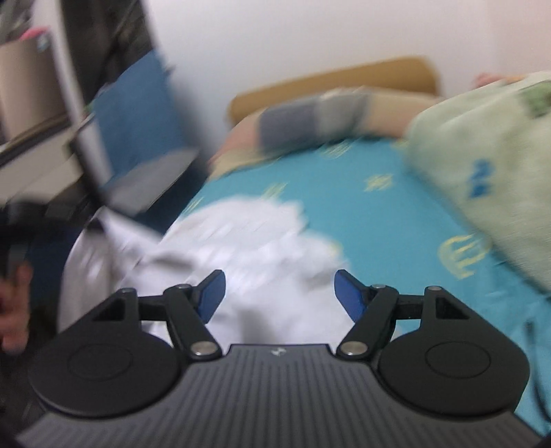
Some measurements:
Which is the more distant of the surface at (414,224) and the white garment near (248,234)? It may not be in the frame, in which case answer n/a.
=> the white garment near (248,234)
